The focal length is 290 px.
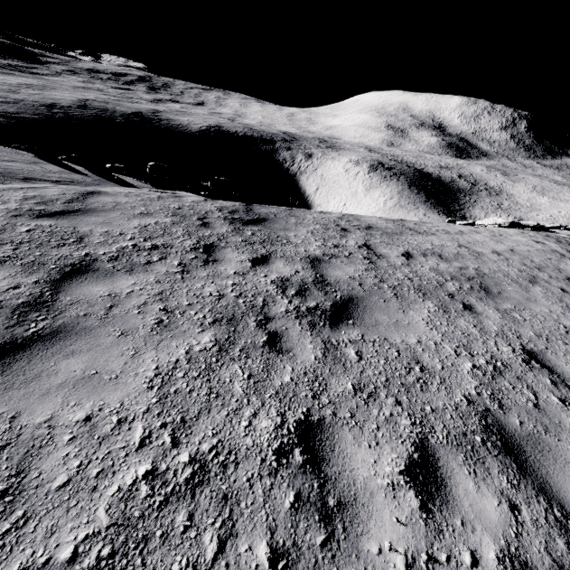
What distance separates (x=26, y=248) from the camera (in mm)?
4488

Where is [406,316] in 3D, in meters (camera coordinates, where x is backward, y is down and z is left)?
(-4.85, 0.53, -2.05)

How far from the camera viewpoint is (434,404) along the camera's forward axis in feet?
10.8

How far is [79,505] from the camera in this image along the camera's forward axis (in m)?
1.94

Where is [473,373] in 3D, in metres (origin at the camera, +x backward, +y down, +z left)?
(-3.90, 1.20, -2.55)

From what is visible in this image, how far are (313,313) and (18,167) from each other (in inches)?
418

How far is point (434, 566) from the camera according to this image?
2011 millimetres

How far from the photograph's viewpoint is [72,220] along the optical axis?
18.5 ft

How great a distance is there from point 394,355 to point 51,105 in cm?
9584

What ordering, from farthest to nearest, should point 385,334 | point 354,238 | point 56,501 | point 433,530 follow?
point 354,238
point 385,334
point 433,530
point 56,501

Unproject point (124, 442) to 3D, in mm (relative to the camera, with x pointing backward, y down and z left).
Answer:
(-2333, 1273, 1300)

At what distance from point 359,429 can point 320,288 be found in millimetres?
2668

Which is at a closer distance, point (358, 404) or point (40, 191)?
point (358, 404)

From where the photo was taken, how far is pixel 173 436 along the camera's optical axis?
244 cm

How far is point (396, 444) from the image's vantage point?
2769 millimetres

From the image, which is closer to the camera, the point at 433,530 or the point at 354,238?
the point at 433,530

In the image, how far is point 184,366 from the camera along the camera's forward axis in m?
3.10

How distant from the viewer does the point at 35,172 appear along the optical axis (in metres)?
9.11

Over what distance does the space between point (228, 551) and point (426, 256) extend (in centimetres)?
756

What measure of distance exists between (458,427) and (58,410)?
3858 mm

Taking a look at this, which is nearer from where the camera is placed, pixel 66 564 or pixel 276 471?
pixel 66 564

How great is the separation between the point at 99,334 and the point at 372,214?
233ft

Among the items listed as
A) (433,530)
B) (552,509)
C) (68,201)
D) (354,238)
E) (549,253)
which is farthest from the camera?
(549,253)
